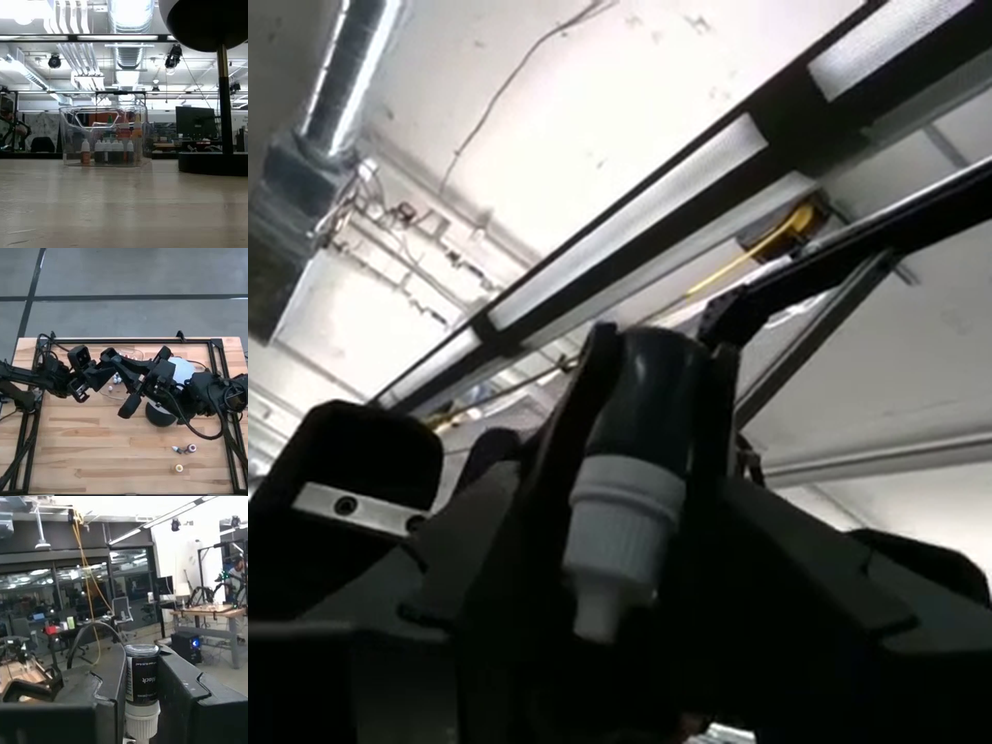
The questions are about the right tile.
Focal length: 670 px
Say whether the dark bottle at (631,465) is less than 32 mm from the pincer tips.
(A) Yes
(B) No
A
